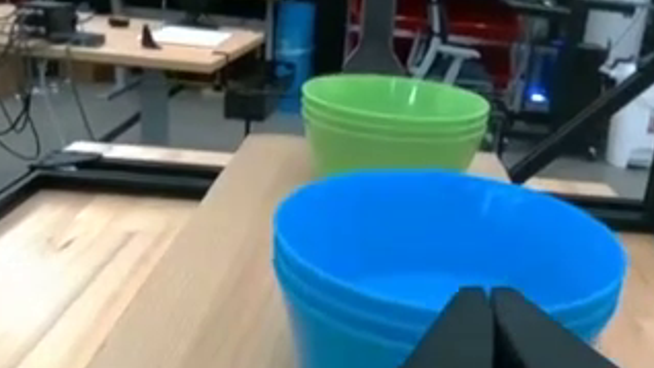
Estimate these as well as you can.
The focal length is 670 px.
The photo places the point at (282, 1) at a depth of 145 inches.
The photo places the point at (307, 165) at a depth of 18 inches.
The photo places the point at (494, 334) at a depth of 3 inches.
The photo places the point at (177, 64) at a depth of 74 inches.
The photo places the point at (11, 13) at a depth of 86 inches.
